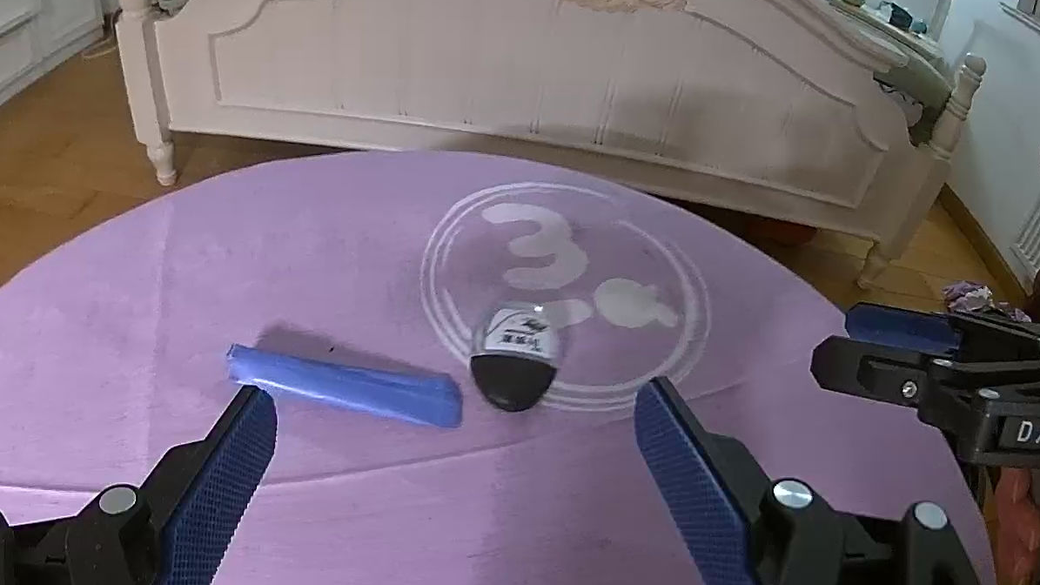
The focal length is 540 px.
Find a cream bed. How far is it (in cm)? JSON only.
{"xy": [537, 51], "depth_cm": 94.0}
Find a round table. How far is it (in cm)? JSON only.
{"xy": [380, 582], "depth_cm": 15.7}
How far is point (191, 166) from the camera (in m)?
1.264
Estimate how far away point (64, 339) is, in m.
0.205
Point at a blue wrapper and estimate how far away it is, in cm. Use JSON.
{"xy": [345, 386], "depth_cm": 20.5}
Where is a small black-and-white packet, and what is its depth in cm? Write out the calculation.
Location: (517, 356)
Edge pixels: (471, 353), (557, 362)
Size in the image = √((557 − 471)² + (362 − 353)²) = 86 px
True size ≈ 3.7 cm
Distance = focal length × true size / size in the image = 540 × 3.7 / 86 = 23.2 cm
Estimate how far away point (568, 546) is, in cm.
17.2
